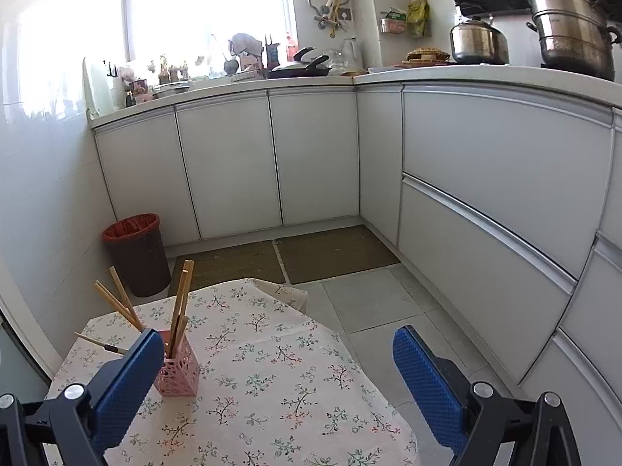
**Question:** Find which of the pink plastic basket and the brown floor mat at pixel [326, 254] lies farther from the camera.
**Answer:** the brown floor mat

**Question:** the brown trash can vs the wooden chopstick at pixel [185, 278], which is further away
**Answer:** the brown trash can

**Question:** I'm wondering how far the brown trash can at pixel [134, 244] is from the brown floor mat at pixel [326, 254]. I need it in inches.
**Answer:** 32.4 inches

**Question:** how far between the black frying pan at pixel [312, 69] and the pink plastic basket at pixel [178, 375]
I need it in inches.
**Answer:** 50.9 inches

